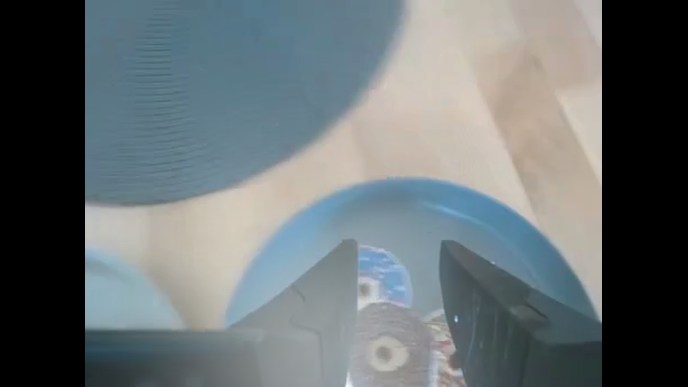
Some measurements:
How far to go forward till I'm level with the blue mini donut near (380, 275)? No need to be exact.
7 centimetres
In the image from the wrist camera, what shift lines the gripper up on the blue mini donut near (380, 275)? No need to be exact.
0 centimetres left; 5 centimetres down
